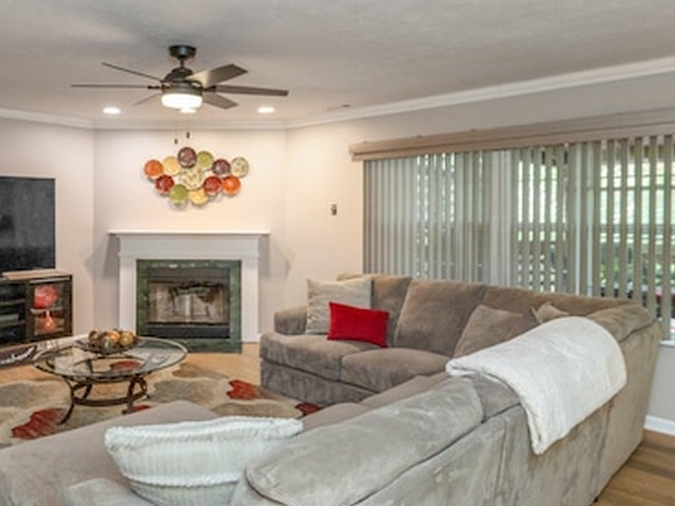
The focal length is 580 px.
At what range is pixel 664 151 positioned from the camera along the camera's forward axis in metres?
4.23

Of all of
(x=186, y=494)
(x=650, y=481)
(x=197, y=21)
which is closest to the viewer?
(x=186, y=494)

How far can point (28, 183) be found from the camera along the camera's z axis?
17.2 ft

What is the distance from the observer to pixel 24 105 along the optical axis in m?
5.10

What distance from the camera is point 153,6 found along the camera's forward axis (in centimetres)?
277

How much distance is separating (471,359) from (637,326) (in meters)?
1.79

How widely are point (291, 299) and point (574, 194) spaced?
307 cm

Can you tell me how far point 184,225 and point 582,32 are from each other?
13.8ft

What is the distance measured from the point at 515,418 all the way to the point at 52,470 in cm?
169

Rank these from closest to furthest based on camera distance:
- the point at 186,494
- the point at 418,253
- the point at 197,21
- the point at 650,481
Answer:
1. the point at 186,494
2. the point at 197,21
3. the point at 650,481
4. the point at 418,253

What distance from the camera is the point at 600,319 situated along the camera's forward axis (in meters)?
3.36

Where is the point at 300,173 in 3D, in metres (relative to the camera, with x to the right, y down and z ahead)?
(-0.43, -0.87, 6.30)

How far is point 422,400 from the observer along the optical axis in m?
1.88

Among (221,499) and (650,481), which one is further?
(650,481)

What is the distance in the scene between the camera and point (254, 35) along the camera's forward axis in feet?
10.9

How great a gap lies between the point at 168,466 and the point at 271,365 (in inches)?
122

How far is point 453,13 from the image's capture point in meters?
3.13

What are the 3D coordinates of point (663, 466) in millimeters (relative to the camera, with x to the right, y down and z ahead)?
(1885, 1260, 3763)

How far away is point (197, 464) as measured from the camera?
1495 millimetres

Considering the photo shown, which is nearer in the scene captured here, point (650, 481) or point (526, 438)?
point (526, 438)

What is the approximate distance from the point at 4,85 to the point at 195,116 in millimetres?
2013

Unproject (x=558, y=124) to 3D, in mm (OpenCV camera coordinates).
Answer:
(1594, -955, 4561)

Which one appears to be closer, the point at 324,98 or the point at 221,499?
the point at 221,499
